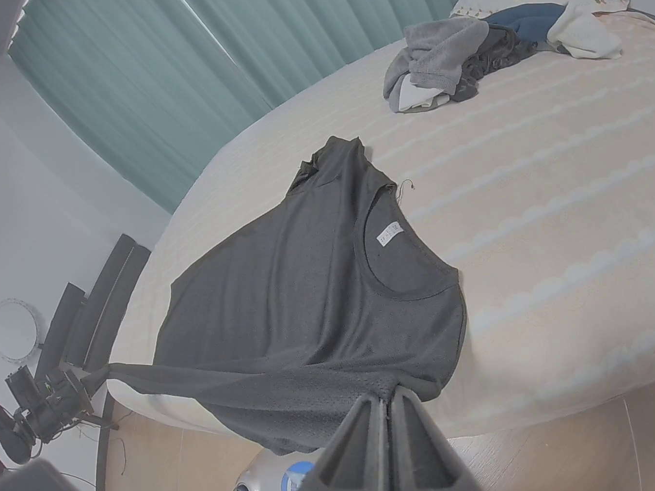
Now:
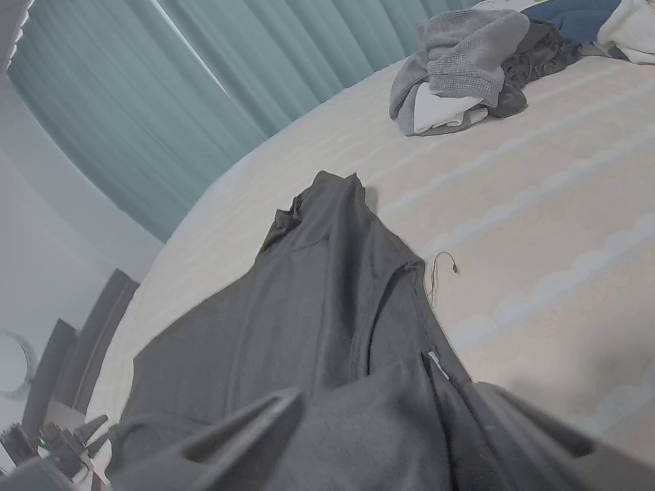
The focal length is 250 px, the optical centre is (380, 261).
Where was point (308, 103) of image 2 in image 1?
[312, 77]
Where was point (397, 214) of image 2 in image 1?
[383, 162]
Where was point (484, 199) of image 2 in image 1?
[433, 152]
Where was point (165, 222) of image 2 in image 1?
[169, 191]
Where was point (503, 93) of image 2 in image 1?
[459, 85]
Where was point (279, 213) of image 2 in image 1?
[303, 163]
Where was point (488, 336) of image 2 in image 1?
[424, 214]
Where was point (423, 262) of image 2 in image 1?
[396, 185]
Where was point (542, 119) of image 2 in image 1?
[483, 103]
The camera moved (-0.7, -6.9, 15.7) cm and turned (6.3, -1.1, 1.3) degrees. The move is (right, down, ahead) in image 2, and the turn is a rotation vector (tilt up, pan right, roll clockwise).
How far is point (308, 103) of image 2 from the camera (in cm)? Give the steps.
Same point in image 1: (312, 77)
Lens distortion: too large to triangulate
Estimated depth ≈ 131.1 cm
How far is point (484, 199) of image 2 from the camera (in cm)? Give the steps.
Same point in image 1: (433, 152)
Lens distortion: small
Corrected for the turn = (433, 152) rotated by (-6.3, 1.1, -1.3) degrees = (434, 182)
Disparity in x = 434 - 484 = -50 px
Pixels from centre = 434 - 380 = 54 px
Depth = (focal length · move right - pixels from centre · move ahead) / disparity = (250 · (-0.7) - 54 · 15.7) / (-50) = (-175 - 847.8) / (-50) = -1022.8 / (-50) = 20.5 cm
